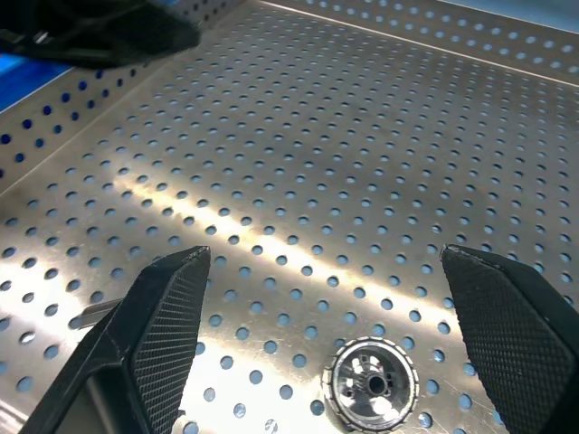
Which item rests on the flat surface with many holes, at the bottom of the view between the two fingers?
A round, shiny metallic part with a hole at its centre rests on the surface.

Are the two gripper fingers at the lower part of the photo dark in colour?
Yes, they are dark.

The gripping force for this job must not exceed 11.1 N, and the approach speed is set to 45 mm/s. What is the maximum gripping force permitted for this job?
The maximum permitted gripping force is 11.1 N.

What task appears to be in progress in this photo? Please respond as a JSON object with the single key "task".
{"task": "picking up or placing a round metallic part"}

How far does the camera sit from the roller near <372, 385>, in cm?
16.2

